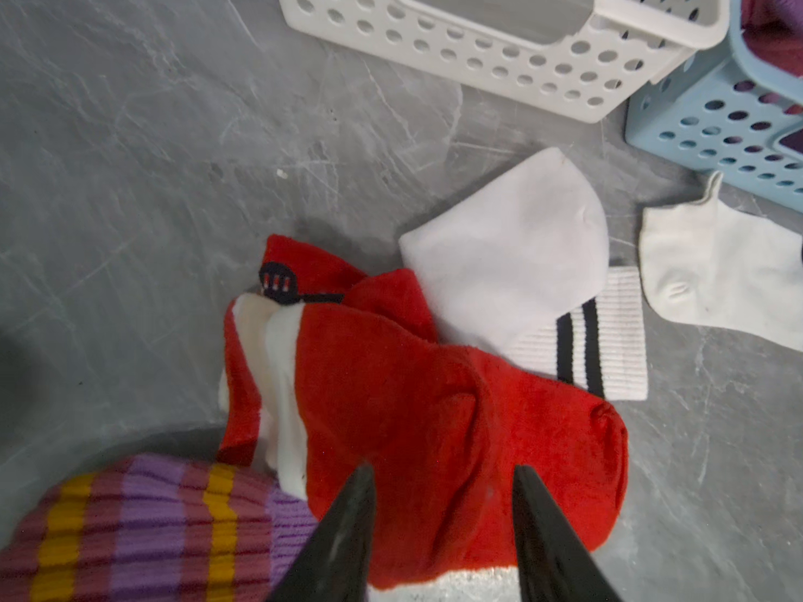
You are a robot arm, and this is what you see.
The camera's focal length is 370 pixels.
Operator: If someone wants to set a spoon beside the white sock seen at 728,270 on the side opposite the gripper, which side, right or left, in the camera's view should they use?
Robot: right
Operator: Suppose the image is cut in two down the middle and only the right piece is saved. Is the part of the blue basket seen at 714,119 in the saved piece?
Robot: yes
